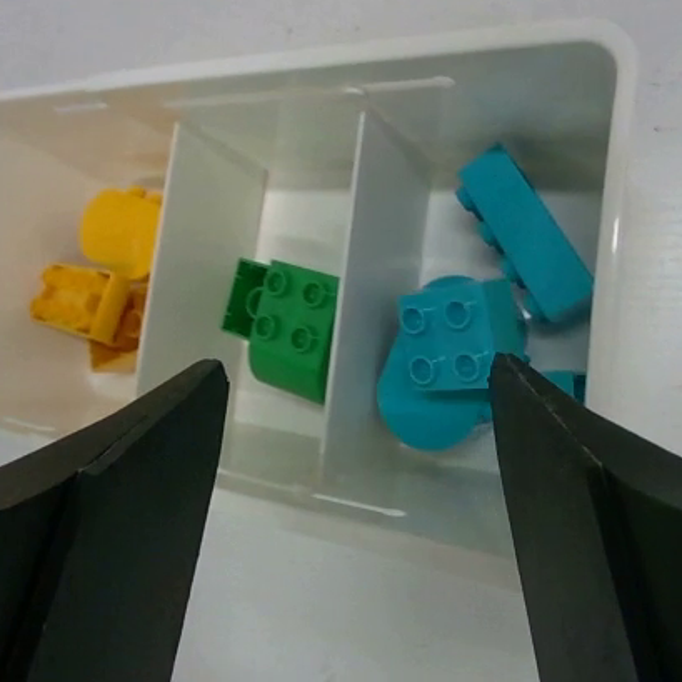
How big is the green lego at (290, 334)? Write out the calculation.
Actual size ≈ 4.4 cm
Endpoints: (284, 390), (299, 267)
Size in pixels = √((299 - 284)² + (390 - 267)²) = 124 px
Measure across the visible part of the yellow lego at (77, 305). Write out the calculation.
Actual size ≈ 3.0 cm
Endpoints: (69, 330), (90, 269)
Size in pixels = √((90 - 69)² + (330 - 269)²) = 65 px
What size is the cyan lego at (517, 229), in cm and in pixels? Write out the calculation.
Actual size ≈ 6.4 cm
Endpoints: (472, 161), (573, 313)
Size in pixels = √((573 - 472)² + (313 - 161)²) = 182 px
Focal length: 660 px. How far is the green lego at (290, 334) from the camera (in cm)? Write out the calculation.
Depth = focal length · actual size / size in pixels = 660 · 4.4 / 124 = 23.4 cm
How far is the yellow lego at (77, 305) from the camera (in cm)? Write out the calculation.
Depth = focal length · actual size / size in pixels = 660 · 3.0 / 65 = 30.5 cm
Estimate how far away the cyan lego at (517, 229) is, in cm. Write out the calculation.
Depth = focal length · actual size / size in pixels = 660 · 6.4 / 182 = 23.2 cm
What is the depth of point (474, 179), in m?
0.234
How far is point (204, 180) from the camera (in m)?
0.277
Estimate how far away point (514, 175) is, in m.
0.228
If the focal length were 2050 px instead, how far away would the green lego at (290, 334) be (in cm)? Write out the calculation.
Depth = focal length · actual size / size in pixels = 2050 · 4.4 / 124 = 72.7 cm
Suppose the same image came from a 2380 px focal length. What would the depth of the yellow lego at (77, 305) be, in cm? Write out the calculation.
Depth = focal length · actual size / size in pixels = 2380 · 3.0 / 65 = 109.8 cm
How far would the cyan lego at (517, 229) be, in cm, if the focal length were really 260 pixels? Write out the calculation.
Depth = focal length · actual size / size in pixels = 260 · 6.4 / 182 = 9.1 cm
